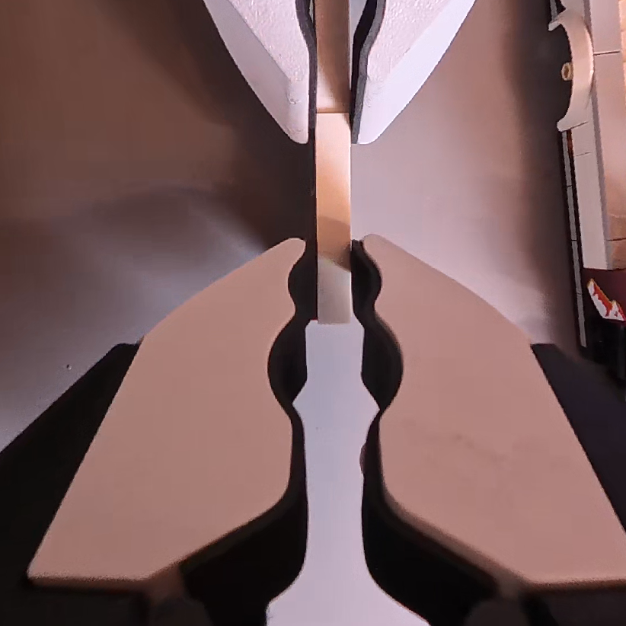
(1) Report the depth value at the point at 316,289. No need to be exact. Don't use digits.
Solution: thirteen centimetres
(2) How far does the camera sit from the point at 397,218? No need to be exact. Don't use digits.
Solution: eighteen centimetres
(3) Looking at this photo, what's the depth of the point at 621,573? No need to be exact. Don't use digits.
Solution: six centimetres
